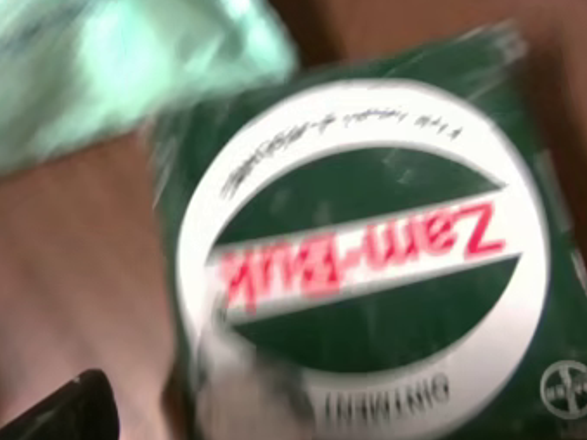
Can you tell me how I should move the hand, sideways, vertically and forward or back, to get to the green Zam-Buk ointment box at (381,239)? Report lengths in m. Just the number. Positive means right and down and forward.
[0.007, -0.031, 0.003]
